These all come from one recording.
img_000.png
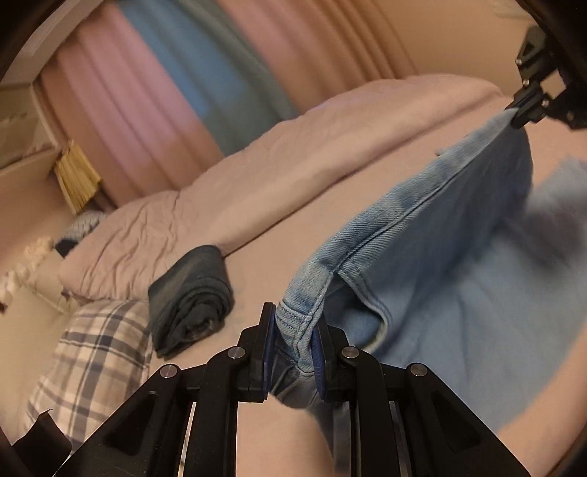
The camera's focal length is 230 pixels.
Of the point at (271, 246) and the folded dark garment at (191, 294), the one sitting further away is the point at (271, 246).
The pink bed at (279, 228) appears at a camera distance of 0.515 meters.
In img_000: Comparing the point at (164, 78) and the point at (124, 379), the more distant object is the point at (164, 78).
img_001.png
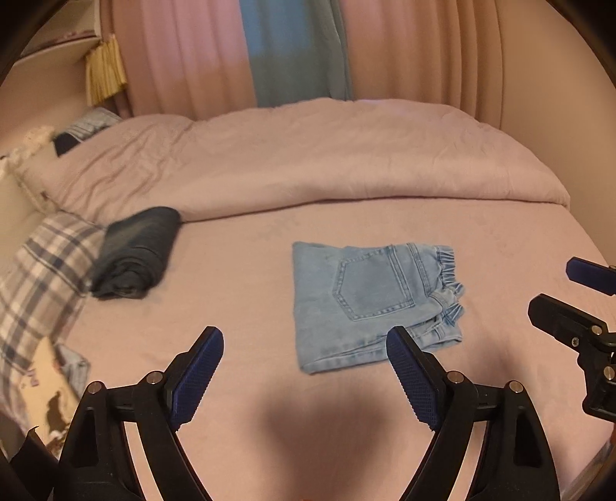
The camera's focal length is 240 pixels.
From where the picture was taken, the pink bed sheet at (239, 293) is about 0.367 meters away.
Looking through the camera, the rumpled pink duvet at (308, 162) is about 0.481 meters away.
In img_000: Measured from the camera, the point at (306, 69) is 0.973 meters away.
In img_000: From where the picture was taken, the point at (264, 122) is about 1.117 meters away.
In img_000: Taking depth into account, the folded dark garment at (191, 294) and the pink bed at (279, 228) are 0.250 meters apart.
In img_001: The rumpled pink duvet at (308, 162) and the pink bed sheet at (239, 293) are 0.309 meters apart.
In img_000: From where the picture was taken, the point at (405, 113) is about 0.473 meters away.
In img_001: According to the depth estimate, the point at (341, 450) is 0.195 meters from the camera.
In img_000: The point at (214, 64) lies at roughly 0.871 meters from the camera.
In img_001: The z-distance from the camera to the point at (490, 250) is 0.351 meters.
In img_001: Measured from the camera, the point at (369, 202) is 0.485 meters away.
